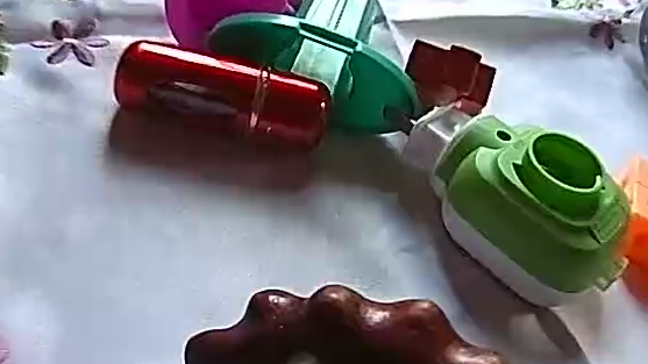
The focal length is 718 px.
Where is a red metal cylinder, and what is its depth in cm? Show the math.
Position in the image: (223, 93)
Endpoints: (115, 69), (327, 120)
Apparent span = √((327 - 115)² + (120 - 69)²) = 218 px
True span ≈ 7.3 cm
Depth = focal length · true span / apparent span = 718 · 7.3 / 218 = 24.0 cm
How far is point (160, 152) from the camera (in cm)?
23.2
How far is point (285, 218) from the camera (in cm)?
22.8
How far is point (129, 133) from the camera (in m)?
0.234
